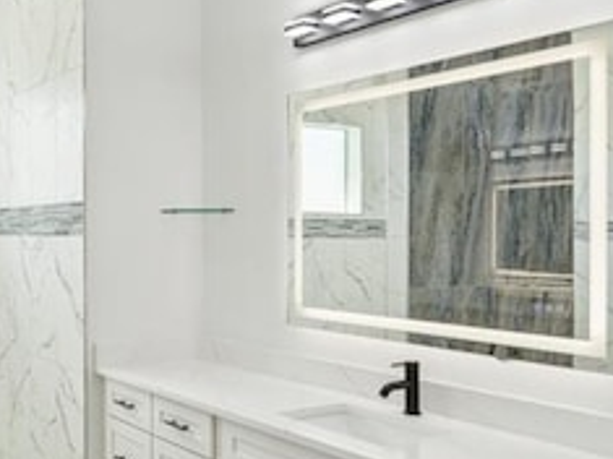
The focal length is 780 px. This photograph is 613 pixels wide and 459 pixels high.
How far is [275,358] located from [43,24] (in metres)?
1.91

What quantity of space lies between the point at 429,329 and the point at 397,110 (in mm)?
747

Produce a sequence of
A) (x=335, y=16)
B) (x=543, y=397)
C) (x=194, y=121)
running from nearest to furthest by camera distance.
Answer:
(x=543, y=397), (x=335, y=16), (x=194, y=121)

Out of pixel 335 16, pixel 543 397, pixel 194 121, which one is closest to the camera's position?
pixel 543 397

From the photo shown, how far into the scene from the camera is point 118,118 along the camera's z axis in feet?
11.0

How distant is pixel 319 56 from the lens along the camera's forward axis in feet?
10.3

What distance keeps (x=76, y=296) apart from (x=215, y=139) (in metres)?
0.96

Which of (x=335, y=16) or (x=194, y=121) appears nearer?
(x=335, y=16)

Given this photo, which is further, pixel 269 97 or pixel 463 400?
pixel 269 97

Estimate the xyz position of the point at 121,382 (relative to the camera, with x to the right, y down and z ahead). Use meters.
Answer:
(-0.76, 0.63, 3.13)

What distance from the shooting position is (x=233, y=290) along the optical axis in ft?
11.4

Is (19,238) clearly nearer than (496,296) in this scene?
No

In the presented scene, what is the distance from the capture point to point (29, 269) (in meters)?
3.65

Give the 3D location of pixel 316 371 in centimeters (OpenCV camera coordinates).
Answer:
(2, 53, 303)

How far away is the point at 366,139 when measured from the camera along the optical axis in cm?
295

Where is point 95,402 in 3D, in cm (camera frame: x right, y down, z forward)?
(-91, 76, 328)

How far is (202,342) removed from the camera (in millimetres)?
3593

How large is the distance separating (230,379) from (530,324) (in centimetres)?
118

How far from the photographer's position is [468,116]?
2.63 m

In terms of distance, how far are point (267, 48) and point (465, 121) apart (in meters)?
1.04

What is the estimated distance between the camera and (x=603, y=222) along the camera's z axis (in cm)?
229

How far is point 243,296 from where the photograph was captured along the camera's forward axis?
342 centimetres

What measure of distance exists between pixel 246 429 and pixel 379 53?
1.38 metres
